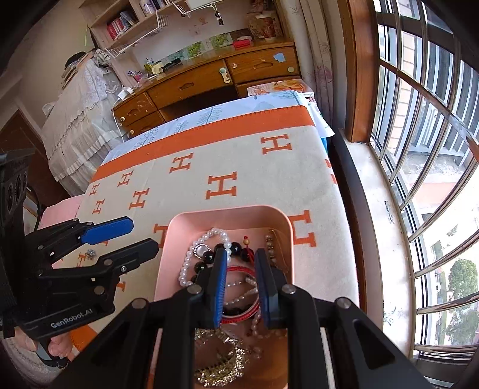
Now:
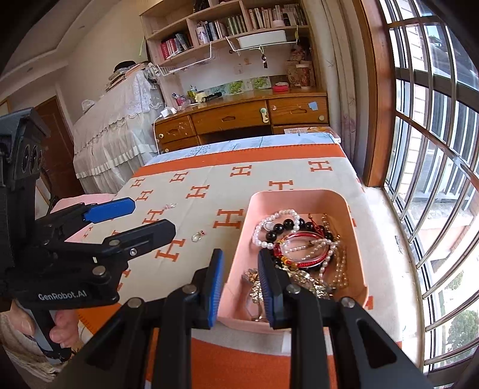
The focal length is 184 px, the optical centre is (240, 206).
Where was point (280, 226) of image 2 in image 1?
[210, 255]
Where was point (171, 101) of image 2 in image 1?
[128, 80]
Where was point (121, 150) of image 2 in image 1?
[88, 143]
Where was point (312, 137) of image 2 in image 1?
[271, 99]
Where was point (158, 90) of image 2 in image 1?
[112, 73]
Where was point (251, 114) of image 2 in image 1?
[210, 76]
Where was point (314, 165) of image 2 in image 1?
[267, 143]
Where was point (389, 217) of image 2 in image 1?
[377, 178]
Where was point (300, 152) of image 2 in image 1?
[253, 124]
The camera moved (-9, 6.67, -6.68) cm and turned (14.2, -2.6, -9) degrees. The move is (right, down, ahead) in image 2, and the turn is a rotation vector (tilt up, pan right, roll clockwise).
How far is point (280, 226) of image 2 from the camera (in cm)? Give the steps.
Match in image 1: (210, 255)
Lens distortion: small
Without the rotation = (210, 255) rotated by (-14.2, 2.6, 9) degrees = (204, 302)
Parallax in x = 204 - 280 = -76 px
Pixels from centre = 204 - 240 = -36 px
Depth = (focal length · move right - pixels from centre · move ahead) / parallax = (184 · (-9) - (-36) · (-6.68)) / (-76) = (-1656 - 240.48) / (-76) = -1896.48 / (-76) = 25.0 cm
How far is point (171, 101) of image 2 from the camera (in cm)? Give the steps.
Match in image 1: (128, 80)
Lens distortion: too large to triangulate
Depth ≈ 129.4 cm
